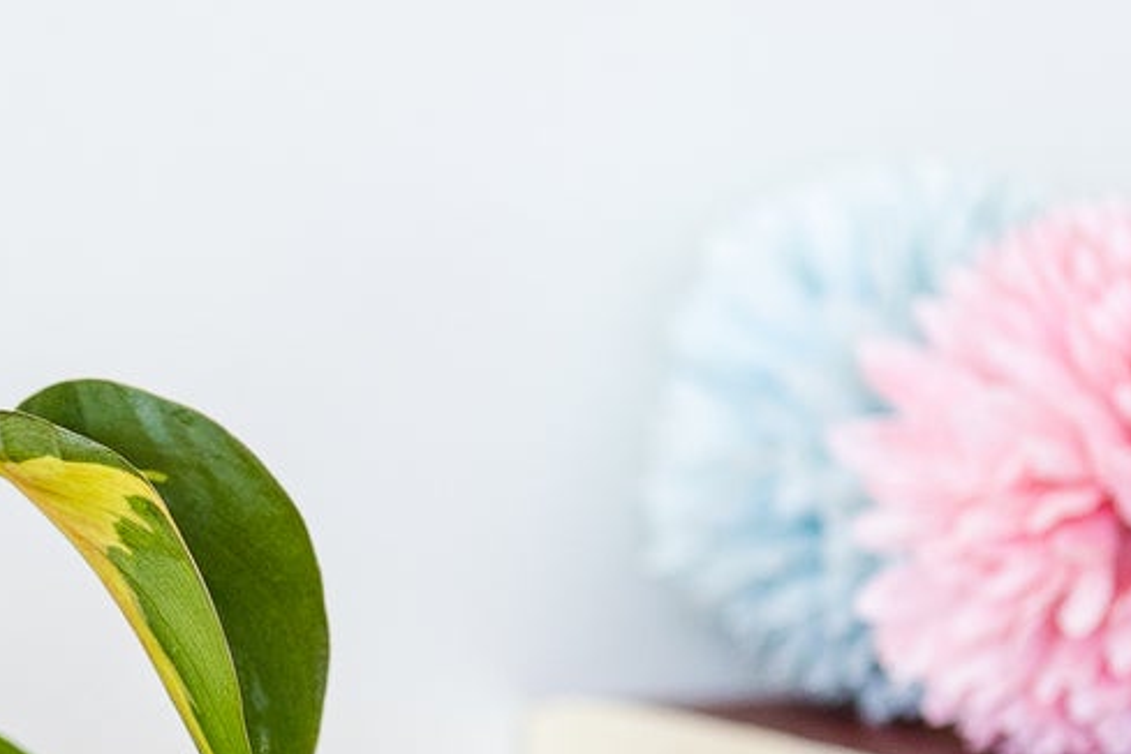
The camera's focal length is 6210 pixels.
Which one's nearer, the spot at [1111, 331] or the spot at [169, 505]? the spot at [169, 505]
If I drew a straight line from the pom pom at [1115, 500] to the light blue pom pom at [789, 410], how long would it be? 7.9cm
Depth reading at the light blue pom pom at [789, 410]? 94.3cm
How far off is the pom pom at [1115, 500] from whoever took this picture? 87.5cm
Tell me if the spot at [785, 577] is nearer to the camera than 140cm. yes
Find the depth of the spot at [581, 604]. 97.4cm
